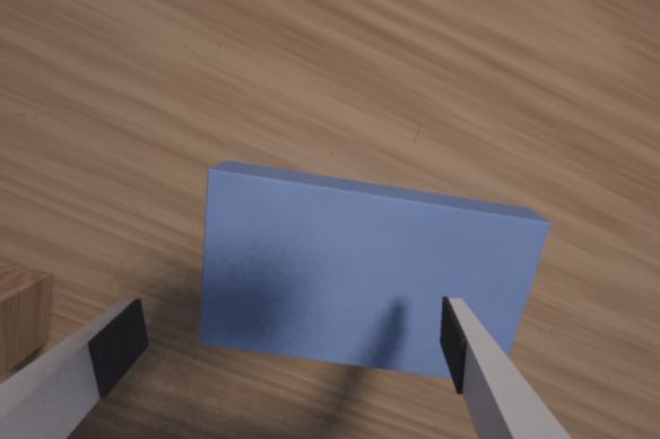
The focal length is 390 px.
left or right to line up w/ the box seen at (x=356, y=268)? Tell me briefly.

Right, no doubt.

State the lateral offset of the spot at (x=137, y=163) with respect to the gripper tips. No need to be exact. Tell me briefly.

Should be 3 inches to the left.

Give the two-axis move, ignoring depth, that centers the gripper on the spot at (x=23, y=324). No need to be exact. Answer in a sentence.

5 inches to the left and 1 inch down should do it.

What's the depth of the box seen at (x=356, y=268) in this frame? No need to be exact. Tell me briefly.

Approximately 6 inches.

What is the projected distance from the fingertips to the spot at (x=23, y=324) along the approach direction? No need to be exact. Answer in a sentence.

The spot at (x=23, y=324) is 2 inches ahead.

